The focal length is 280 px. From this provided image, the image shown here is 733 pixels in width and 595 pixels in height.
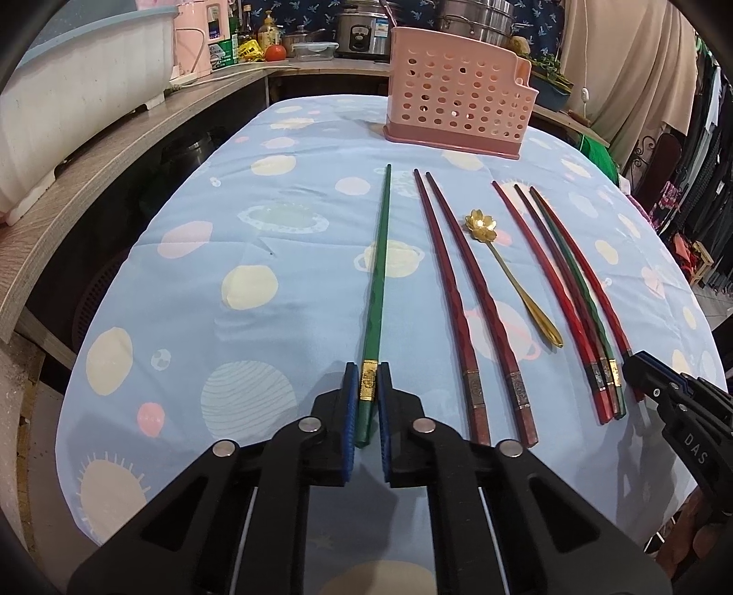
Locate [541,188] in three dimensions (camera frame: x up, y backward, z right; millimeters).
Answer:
(125, -263, 200)

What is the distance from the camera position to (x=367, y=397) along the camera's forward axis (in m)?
0.12

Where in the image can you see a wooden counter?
(92, 151)

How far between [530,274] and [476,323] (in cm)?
7.0

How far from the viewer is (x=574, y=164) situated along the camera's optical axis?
1.175 ft

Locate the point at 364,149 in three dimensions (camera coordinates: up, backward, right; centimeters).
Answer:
(15.9, -27.6, -0.3)

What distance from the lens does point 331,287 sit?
0.526ft

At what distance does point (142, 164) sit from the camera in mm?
402

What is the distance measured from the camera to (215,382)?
0.396 ft

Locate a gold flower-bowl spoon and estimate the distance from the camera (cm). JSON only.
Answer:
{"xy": [504, 270], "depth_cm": 17.8}

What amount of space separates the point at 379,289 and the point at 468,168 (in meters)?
0.20

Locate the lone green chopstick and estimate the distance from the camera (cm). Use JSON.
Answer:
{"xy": [377, 256], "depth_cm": 17.7}

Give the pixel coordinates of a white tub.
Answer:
[68, 92]

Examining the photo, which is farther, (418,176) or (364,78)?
(364,78)

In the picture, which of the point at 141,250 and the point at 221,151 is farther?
the point at 221,151

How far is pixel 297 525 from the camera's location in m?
0.04

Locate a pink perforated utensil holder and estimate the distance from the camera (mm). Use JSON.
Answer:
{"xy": [458, 105], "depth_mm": 258}

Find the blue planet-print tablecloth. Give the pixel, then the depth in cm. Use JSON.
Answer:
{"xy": [206, 284], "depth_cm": 15.6}

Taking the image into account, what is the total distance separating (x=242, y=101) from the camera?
52.2 cm

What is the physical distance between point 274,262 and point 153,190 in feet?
1.79

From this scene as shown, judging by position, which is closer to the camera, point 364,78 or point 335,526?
point 335,526

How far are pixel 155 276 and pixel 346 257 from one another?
138mm

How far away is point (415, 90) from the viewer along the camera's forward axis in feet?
0.82
